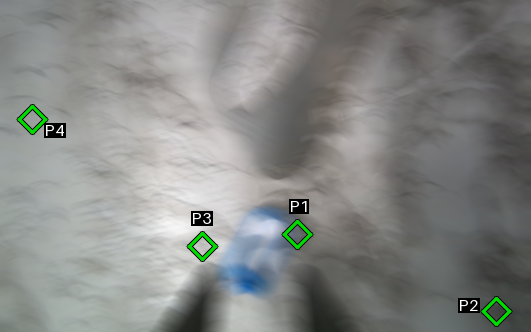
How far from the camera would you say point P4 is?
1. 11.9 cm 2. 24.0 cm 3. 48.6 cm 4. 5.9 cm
1. 11.9 cm
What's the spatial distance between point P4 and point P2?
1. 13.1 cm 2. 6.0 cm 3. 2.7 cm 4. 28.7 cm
4. 28.7 cm
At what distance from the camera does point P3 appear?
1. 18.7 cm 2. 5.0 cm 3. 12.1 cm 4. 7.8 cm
3. 12.1 cm
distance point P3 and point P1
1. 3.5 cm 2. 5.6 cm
2. 5.6 cm
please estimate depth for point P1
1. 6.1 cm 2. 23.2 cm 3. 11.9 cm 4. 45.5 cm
3. 11.9 cm
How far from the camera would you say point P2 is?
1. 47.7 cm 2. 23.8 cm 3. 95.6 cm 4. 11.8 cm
4. 11.8 cm
